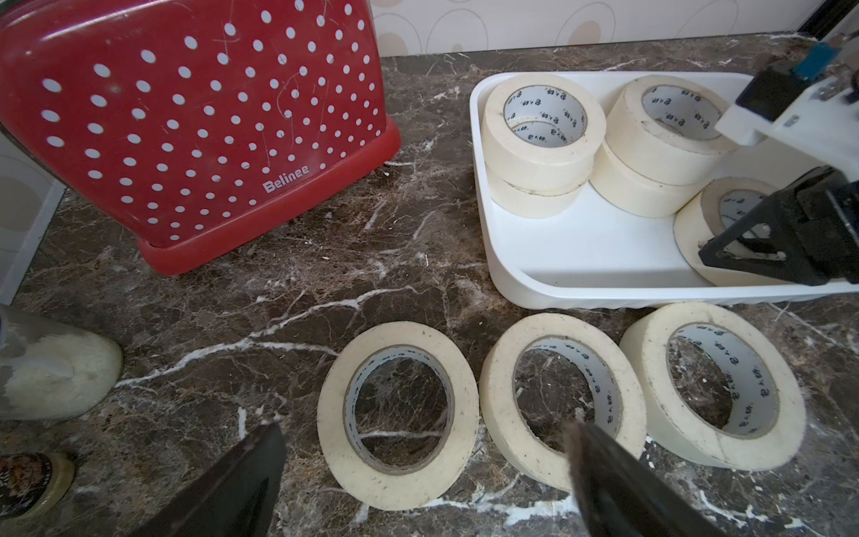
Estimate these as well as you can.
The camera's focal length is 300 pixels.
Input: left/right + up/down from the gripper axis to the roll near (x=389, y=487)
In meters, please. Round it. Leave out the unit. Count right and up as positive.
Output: -0.02, -0.12
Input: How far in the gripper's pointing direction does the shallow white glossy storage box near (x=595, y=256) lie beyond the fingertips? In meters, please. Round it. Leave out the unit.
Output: 0.22
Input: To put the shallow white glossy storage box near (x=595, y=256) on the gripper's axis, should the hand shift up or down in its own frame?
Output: down
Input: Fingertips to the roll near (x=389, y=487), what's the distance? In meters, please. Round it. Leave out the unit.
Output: 0.13
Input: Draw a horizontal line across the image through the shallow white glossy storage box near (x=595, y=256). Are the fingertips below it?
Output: yes
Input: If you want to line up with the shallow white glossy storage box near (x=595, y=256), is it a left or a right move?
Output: right
